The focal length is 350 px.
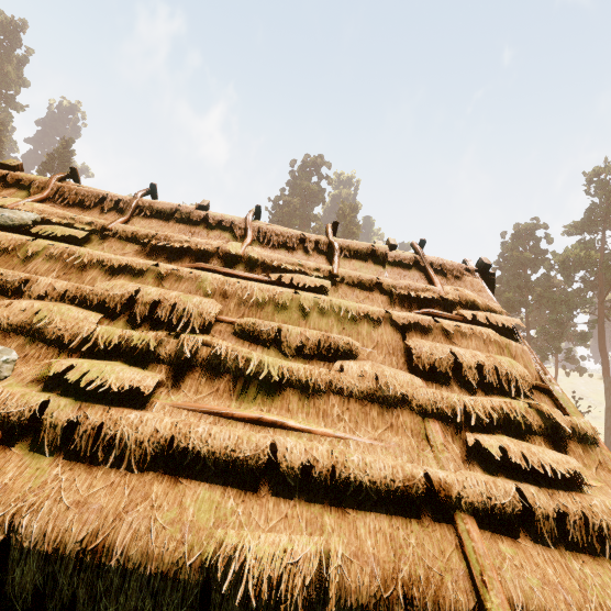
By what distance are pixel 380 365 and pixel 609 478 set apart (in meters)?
2.61

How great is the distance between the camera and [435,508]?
3210mm

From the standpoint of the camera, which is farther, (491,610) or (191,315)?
(191,315)

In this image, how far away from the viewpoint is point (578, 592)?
2.82 m

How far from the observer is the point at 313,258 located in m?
6.77

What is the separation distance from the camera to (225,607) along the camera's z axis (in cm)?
241

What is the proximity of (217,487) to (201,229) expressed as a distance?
16.8ft

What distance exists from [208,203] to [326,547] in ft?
21.4

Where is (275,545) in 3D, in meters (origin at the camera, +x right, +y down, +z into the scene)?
(-0.22, 1.76, 2.57)

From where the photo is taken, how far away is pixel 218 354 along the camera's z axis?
12.9 feet

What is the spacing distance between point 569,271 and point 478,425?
50471 millimetres

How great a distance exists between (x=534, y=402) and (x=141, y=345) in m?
4.72

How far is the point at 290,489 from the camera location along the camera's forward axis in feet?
10.0

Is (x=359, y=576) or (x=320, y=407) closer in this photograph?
(x=359, y=576)

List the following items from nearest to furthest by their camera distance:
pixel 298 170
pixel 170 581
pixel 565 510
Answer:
pixel 170 581, pixel 565 510, pixel 298 170

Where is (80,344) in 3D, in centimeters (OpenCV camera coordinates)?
(-253, 44, 386)

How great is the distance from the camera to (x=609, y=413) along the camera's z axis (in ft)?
132

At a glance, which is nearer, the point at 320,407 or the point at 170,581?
the point at 170,581

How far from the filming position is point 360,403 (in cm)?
400

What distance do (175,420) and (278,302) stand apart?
7.82 feet

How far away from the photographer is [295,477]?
9.93 feet

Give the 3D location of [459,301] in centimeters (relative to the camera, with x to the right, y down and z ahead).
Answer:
(276, -7, 641)

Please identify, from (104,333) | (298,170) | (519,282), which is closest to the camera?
(104,333)
